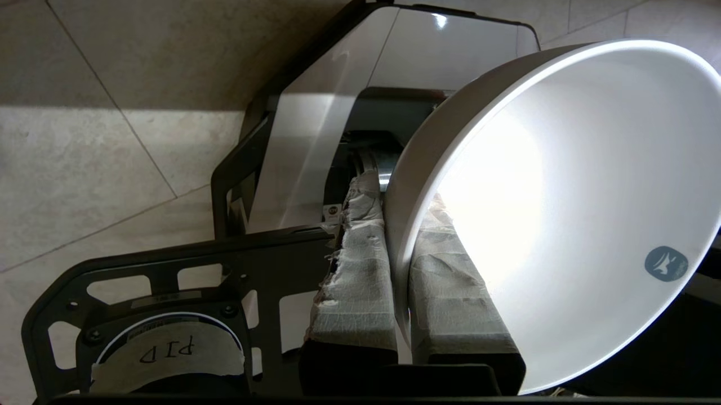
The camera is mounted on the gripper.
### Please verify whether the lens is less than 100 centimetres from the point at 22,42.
Yep

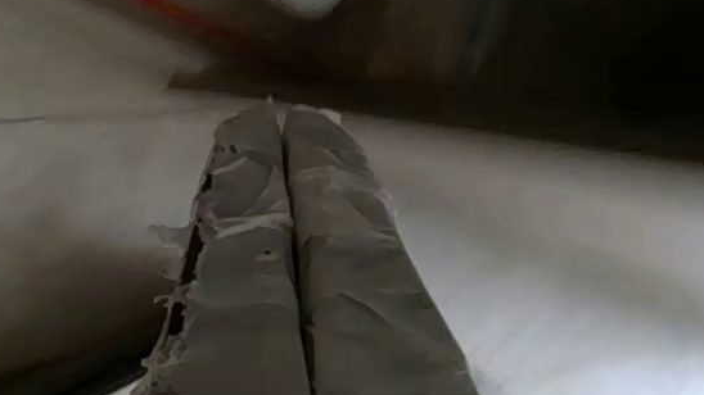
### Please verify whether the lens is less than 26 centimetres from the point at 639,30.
Nope

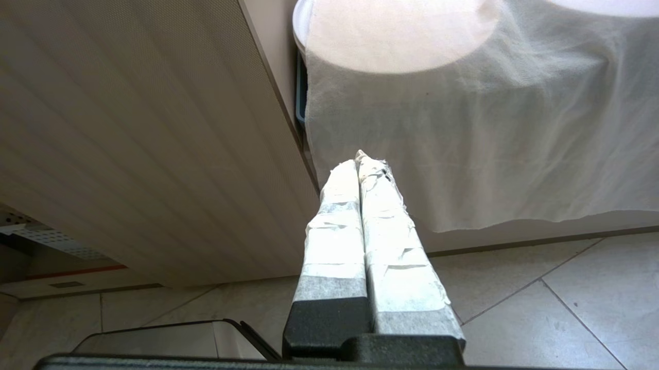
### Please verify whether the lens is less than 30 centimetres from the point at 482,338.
Nope

